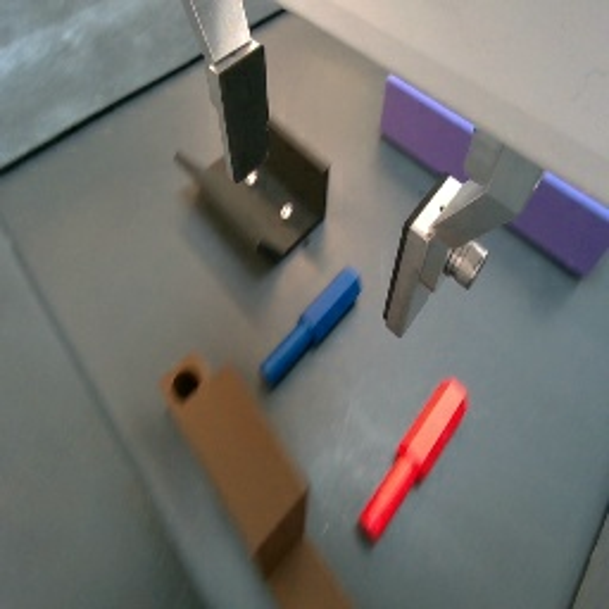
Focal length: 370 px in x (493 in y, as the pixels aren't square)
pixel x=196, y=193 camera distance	38 cm
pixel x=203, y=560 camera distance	23 cm
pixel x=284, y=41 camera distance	51 cm
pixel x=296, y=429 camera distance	27 cm
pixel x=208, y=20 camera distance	13 cm
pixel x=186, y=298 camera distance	32 cm
